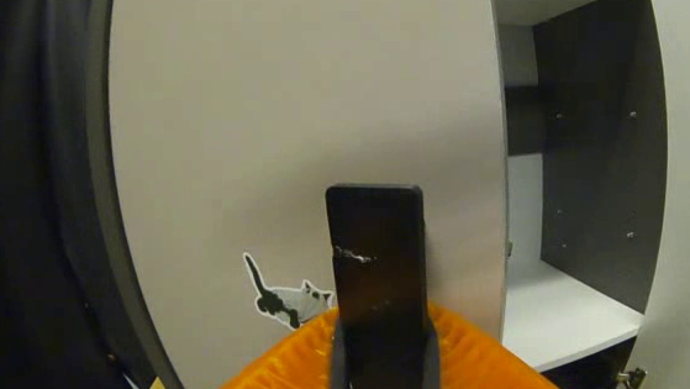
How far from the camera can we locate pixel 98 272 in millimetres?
168

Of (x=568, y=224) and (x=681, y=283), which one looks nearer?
(x=681, y=283)

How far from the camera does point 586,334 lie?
0.300 ft

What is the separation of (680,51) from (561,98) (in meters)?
0.064

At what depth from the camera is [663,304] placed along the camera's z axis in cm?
7.8

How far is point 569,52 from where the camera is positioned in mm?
111

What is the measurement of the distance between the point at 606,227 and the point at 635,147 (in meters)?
0.034

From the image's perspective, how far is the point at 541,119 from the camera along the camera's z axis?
0.462ft

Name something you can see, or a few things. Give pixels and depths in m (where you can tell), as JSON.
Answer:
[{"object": "cat sticker", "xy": [282, 295]}, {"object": "shoe cabinet", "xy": [567, 54], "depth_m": 0.113}]

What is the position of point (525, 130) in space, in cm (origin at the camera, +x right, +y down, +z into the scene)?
(7.2, -2.7, 14.3)

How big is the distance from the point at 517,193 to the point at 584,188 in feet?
0.111

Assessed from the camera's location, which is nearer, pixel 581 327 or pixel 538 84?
pixel 581 327

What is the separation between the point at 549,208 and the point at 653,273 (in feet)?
0.211

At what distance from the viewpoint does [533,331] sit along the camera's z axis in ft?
0.333

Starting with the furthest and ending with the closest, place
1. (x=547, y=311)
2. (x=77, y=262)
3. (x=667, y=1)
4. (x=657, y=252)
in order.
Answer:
(x=77, y=262) > (x=547, y=311) > (x=657, y=252) > (x=667, y=1)

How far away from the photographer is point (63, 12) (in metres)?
0.139

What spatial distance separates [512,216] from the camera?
153 millimetres

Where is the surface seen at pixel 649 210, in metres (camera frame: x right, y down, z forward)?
(0.083, 0.009, 0.085)
